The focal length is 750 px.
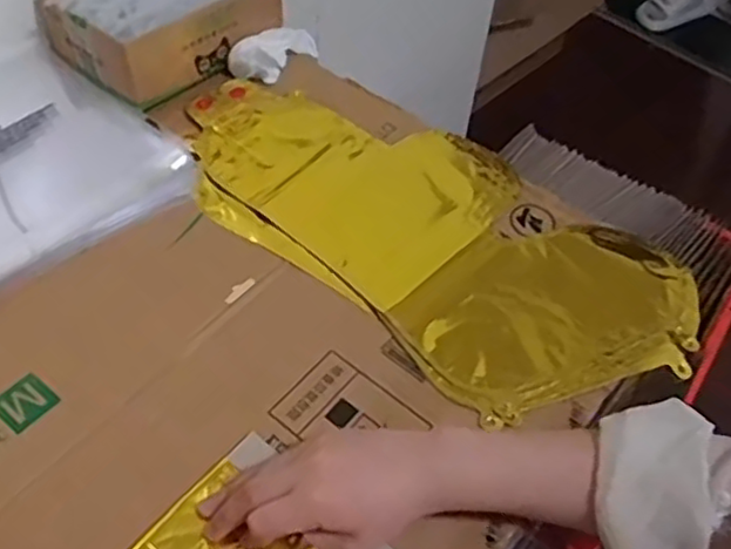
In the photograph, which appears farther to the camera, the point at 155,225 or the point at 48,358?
the point at 155,225

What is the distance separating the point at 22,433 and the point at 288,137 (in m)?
0.324

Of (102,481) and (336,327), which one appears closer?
(102,481)

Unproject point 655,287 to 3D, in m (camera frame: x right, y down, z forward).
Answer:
(0.232, 0.011, 0.598)

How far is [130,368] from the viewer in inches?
20.43

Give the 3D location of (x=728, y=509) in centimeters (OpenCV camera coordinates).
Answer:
(20.5, 13.3, 42.5)

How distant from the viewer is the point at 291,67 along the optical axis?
0.736 metres

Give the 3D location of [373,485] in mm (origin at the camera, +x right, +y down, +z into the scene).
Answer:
(5, 122, 439)

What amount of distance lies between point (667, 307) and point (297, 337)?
290 millimetres

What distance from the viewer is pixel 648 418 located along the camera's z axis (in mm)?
455

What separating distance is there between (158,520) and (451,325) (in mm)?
238

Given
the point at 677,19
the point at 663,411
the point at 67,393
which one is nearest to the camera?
the point at 663,411

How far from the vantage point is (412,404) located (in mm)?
519

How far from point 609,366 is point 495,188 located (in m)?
0.190

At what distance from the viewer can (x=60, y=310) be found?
0.540 metres

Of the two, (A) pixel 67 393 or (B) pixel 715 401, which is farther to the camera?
(B) pixel 715 401

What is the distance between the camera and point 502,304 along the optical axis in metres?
0.569

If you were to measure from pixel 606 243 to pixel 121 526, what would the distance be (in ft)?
1.399

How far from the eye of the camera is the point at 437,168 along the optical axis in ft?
2.142

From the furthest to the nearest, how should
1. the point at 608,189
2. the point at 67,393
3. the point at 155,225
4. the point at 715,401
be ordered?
the point at 715,401
the point at 608,189
the point at 155,225
the point at 67,393

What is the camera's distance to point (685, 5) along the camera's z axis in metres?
2.484

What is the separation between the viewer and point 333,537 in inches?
16.94

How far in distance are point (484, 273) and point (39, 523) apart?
0.351m
